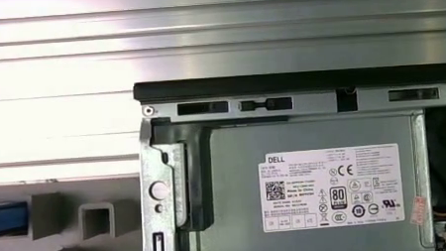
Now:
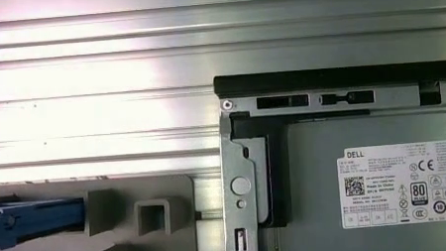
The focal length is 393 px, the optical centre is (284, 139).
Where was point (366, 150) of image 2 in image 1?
[287, 155]
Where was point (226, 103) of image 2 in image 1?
[147, 109]
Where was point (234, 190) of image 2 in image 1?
[153, 195]
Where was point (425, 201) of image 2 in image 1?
[344, 205]
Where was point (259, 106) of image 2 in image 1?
[179, 112]
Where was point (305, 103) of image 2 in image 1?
[225, 109]
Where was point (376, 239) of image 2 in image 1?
[296, 242]
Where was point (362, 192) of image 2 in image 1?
[282, 197]
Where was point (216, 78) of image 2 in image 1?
[136, 85]
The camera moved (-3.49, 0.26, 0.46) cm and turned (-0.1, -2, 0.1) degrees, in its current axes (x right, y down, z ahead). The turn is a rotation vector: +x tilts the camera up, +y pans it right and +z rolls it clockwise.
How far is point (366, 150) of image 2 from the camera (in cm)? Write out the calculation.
Match in image 1: (287, 155)
Lens distortion: small
Corrected for the turn = (287, 155) rotated by (0.1, 2, -0.1) degrees = (301, 154)
Disparity in x = 301 - 366 = -65 px
Pixels from centre = 301 - 284 = 17 px
Depth = (focal length · move right - pixels from centre · move ahead) / disparity = (393 · (-3.49) - 17 · 0.46) / (-65) = (-1371.57 - 7.82) / (-65) = -1379.39 / (-65) = 21.2 cm
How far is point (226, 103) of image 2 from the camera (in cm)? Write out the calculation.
Match in image 1: (147, 109)
Lens distortion: small
Corrected for the turn = (147, 109) rotated by (0.1, 2, -0.1) degrees = (162, 109)
Disparity in x = 162 - 226 = -64 px
Pixels from centre = 162 - 284 = -122 px
Depth = (focal length · move right - pixels from centre · move ahead) / disparity = (393 · (-3.49) - (-122) · 0.46) / (-64) = (-1371.57 - (-56.12)) / (-64) = -1315.45 / (-64) = 20.6 cm
